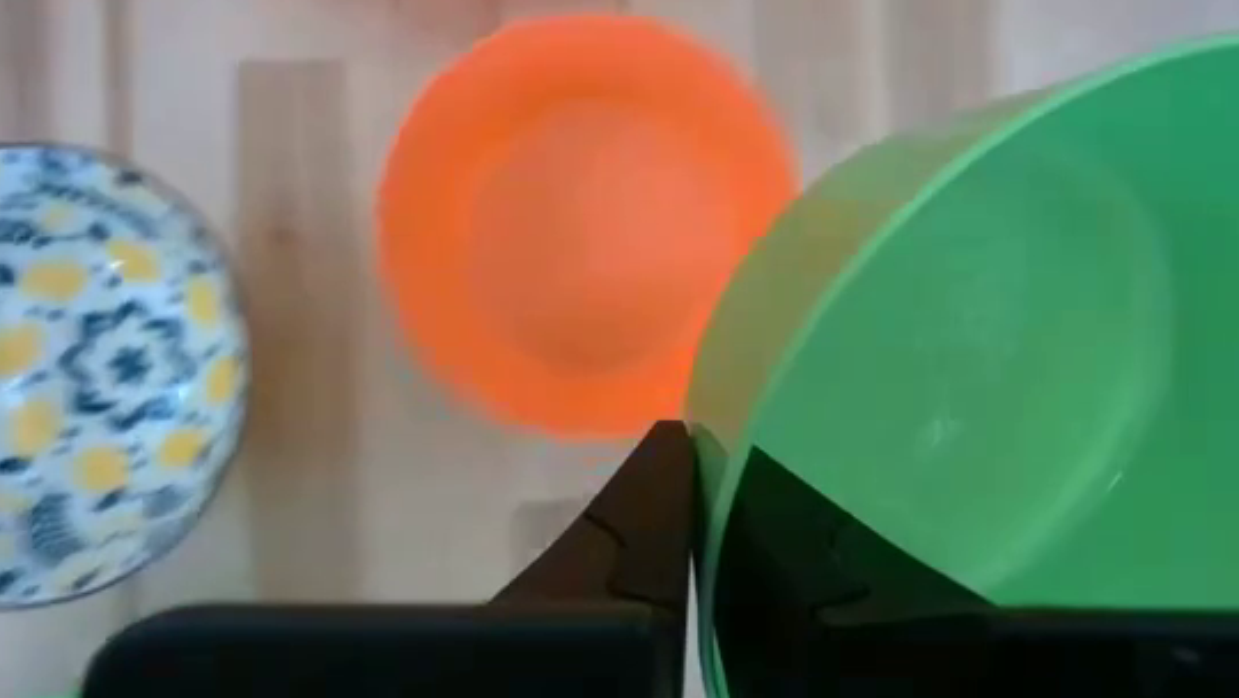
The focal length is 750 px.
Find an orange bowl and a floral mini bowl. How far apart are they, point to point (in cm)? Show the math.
Orange bowl: at (586, 189), depth ≈ 24.8 cm
Floral mini bowl: at (65, 334), depth ≈ 23.5 cm
Offset in the image plane ≈ 17.2 cm
Depth offset = 24.8 − 23.5 = 1.3 cm
Straight-line distance = √(offset in the image plane² + depth offset²) = √(17.2² + 1.3²) = 17.2 cm
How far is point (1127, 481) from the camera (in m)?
0.140
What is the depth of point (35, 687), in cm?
24.4
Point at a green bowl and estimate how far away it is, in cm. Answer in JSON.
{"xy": [1029, 340], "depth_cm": 13.5}
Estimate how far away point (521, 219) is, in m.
0.247
